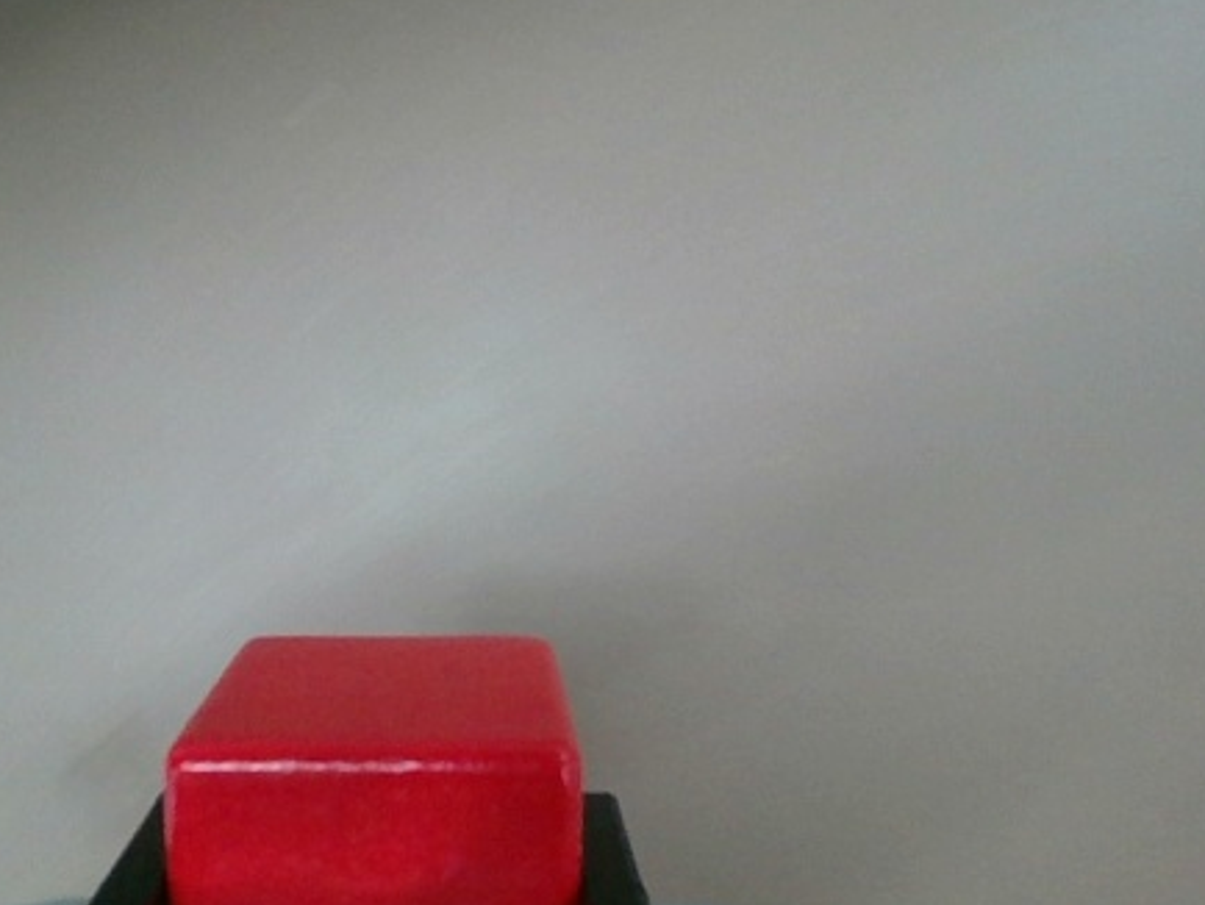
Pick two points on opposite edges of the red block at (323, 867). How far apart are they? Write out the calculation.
Actual size ≈ 5.0 cm
Opposite edges: (170, 867), (578, 867)
Apparent size = 578 - 170 = 408 px
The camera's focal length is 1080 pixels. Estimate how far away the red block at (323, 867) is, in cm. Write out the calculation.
Depth = focal length · actual size / apparent size = 1080 · 5.0 / 408 = 13.2 cm
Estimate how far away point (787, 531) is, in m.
0.30
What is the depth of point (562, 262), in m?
0.30
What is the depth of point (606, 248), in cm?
30.5
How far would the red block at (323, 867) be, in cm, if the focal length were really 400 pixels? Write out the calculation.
Depth = focal length · actual size / apparent size = 400 · 5.0 / 408 = 4.9 cm
